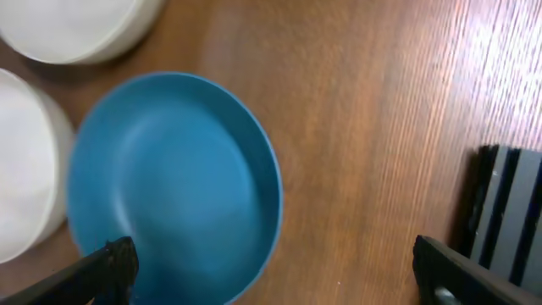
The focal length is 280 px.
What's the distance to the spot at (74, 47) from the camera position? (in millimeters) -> 298 millimeters.
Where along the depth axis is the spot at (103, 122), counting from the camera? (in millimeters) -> 254 millimeters.
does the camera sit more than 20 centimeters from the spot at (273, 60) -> Yep.
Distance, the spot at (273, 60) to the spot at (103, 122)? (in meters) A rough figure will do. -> 0.17 meters.
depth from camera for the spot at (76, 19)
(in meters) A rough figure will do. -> 0.31 meters.
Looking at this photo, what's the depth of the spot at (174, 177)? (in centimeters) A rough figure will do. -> 27 centimeters.
